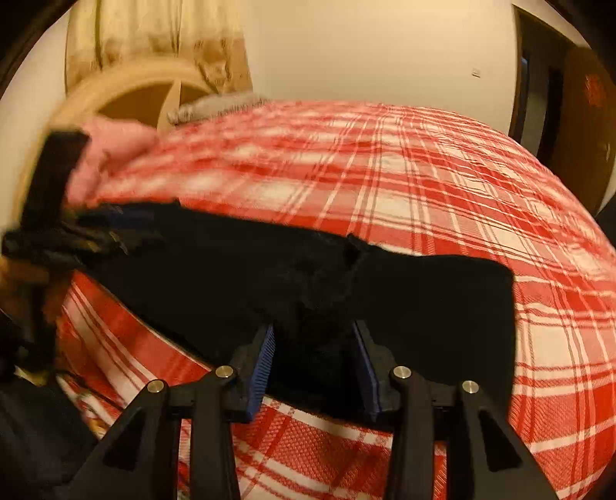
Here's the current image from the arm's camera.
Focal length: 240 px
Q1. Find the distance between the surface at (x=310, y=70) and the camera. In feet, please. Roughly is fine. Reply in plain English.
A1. The surface at (x=310, y=70) sits 5 ft from the camera.

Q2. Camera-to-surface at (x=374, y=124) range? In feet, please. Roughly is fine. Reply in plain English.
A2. The picture puts the surface at (x=374, y=124) at a depth of 2 ft.

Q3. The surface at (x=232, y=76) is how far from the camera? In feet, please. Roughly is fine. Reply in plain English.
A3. Looking through the camera, the surface at (x=232, y=76) is about 4 ft away.

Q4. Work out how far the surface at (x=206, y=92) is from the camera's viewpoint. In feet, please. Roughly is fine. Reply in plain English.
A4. From the lens, the surface at (x=206, y=92) is about 4 ft away.

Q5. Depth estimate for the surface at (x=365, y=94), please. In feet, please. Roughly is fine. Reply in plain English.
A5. The estimated depth of the surface at (x=365, y=94) from the camera is 6 ft.

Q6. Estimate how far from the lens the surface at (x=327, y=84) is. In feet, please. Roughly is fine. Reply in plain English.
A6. Measured from the camera, the surface at (x=327, y=84) is 6 ft away.

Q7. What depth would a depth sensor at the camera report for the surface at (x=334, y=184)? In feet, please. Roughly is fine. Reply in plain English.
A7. In camera coordinates, the surface at (x=334, y=184) has a depth of 1 ft.

